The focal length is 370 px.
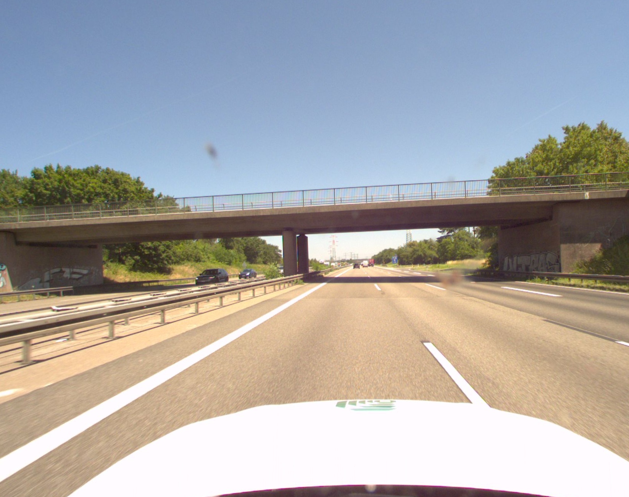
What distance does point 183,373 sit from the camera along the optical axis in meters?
5.52

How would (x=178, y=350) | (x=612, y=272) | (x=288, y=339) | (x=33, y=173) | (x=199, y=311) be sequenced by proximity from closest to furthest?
(x=178, y=350) → (x=288, y=339) → (x=199, y=311) → (x=612, y=272) → (x=33, y=173)

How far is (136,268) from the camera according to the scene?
57.7 metres

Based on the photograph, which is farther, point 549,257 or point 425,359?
point 549,257

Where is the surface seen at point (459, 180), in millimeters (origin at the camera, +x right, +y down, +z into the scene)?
(11055, -5035, 26776)

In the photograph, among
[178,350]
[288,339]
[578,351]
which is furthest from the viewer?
[288,339]

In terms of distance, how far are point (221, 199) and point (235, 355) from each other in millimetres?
26249

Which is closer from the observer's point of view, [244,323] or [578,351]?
[578,351]

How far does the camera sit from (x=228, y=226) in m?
33.0

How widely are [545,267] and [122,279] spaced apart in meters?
50.3

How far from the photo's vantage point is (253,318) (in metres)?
10.8

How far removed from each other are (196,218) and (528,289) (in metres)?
25.0

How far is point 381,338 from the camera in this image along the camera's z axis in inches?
289

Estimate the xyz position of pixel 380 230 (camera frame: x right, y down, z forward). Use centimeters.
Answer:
(722, -186, 3841)

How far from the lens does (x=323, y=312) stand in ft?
38.7

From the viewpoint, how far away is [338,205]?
3212 centimetres

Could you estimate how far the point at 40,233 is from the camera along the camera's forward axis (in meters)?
36.8

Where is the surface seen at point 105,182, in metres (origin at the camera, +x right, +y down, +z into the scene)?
(-27.45, -8.73, 54.23)

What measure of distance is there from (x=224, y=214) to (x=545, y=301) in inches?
952

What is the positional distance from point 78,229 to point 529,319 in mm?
37727

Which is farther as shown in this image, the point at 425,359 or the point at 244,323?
the point at 244,323

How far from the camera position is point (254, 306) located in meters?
14.0

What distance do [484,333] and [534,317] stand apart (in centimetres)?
316
